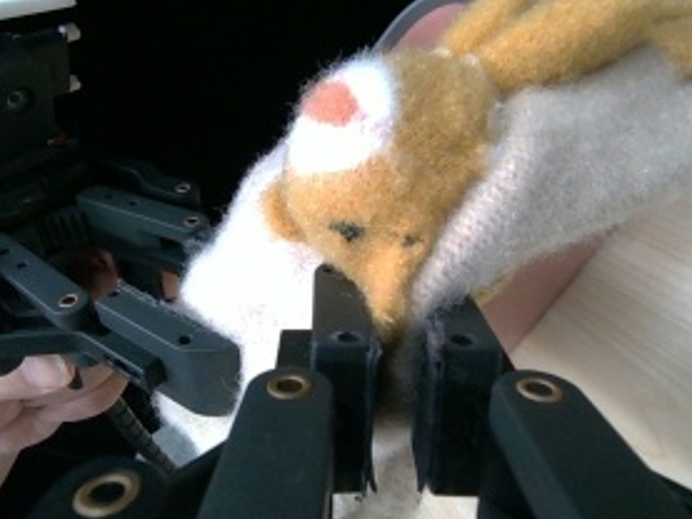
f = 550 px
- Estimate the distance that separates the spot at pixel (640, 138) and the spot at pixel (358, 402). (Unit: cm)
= 6.3
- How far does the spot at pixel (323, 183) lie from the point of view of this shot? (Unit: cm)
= 8.7
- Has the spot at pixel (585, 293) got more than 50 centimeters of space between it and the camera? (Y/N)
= N
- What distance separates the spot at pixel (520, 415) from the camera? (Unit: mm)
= 64
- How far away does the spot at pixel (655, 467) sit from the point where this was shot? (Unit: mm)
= 246
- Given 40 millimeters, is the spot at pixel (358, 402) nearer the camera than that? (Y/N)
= N
